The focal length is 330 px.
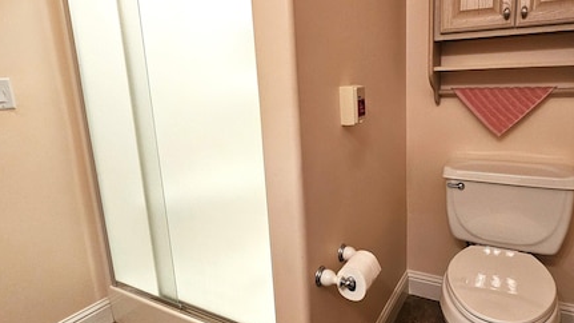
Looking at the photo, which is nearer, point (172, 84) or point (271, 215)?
point (271, 215)

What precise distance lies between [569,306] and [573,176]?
671 millimetres

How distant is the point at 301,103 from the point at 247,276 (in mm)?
767

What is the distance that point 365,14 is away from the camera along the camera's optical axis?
1.16 meters

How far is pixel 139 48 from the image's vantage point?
142 cm

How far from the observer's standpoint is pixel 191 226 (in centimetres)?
147

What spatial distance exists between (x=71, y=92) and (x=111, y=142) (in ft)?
0.91

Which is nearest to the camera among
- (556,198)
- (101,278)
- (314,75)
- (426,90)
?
(314,75)

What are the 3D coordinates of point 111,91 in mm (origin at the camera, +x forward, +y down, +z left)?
(1572, -307, 736)

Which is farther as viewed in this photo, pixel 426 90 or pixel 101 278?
pixel 101 278

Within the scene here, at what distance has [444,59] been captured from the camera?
4.83 ft

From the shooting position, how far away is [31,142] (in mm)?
1562

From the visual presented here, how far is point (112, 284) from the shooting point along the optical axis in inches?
73.1

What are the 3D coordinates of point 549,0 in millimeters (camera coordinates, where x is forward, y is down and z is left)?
(1076, -598, -978)

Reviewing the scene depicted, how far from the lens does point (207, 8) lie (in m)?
1.17

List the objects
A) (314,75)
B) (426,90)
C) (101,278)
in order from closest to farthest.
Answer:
(314,75), (426,90), (101,278)

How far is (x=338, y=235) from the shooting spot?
1.11 m

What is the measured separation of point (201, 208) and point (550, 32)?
156 cm

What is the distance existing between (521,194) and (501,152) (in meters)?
0.24

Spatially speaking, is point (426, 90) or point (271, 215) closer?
point (271, 215)

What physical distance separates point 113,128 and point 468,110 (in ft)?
5.27

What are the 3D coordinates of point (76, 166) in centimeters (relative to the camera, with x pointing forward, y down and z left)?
(171, 1, 94)

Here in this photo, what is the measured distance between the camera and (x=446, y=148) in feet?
5.02
